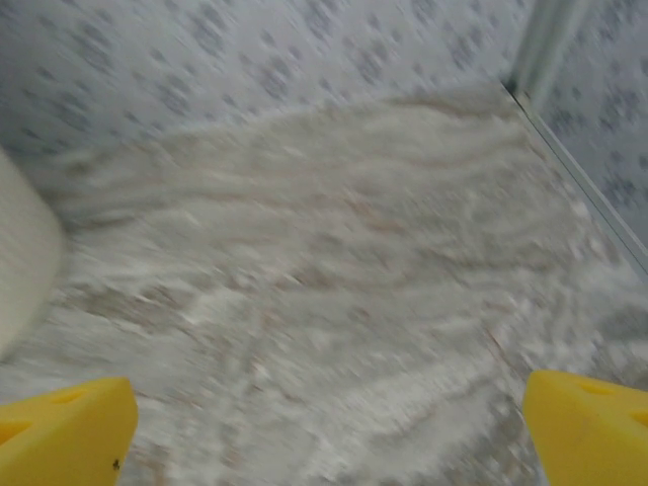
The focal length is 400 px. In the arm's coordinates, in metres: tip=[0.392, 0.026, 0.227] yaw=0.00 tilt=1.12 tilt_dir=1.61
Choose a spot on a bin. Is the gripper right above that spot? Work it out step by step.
Bin: at (20, 253)
Where the gripper would land: below the picture
Gap right in the picture: about -0.249 m
Gap up in the picture: about 0.155 m
Picture right, in the arm's axes = (cos(yaw), sin(yaw)) = (cos(0.00), sin(0.00)) = (1.000, 0.000)
Picture up, in the arm's axes = (-sin(yaw), cos(yaw)) = (0.000, 1.000)
Move = gap right * picture right + gap up * picture up = -0.249 * (1.000, 0.000) + 0.155 * (0.000, 1.000) = (-0.249, 0.155) m
Goal = tip + move = (0.392, 0.026) + (-0.249, 0.155) = (0.143, 0.181) m
Length of the move = sqrt((-0.249)^2 + 0.155^2) = 0.293 m
Lined up (within 0.02 m)? 0.293 >= 0.02, so no
